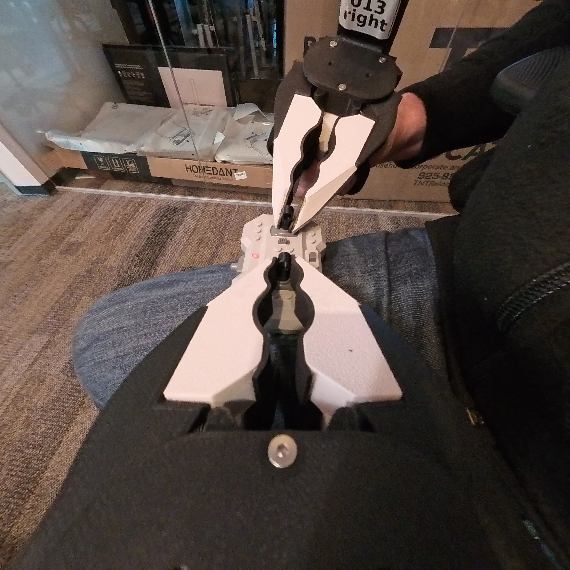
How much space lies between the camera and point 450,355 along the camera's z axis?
0.130 m

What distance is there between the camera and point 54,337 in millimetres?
882

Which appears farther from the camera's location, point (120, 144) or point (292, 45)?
point (292, 45)

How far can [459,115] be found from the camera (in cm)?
24.4

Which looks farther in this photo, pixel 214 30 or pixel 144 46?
pixel 214 30

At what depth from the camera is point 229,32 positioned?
2201 mm

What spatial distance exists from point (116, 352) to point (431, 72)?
1222mm

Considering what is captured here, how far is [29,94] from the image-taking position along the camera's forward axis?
119.7 centimetres

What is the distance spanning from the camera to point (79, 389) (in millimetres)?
779

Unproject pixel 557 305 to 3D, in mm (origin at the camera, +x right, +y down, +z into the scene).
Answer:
(88, 6, 77)

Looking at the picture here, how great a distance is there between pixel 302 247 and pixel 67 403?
0.998 metres

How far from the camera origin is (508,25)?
0.733m

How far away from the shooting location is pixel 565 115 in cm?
10.2

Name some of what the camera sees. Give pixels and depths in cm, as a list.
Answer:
- short black lever (283, 264): 14.5 cm
- grey studded control box (285, 243): 16.5 cm

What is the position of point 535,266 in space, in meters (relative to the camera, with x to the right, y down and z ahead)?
(0.090, -0.007, 0.086)

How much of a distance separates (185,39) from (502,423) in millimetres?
2876

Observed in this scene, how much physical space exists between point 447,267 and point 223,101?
1.933m

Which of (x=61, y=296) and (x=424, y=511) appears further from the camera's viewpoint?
(x=61, y=296)
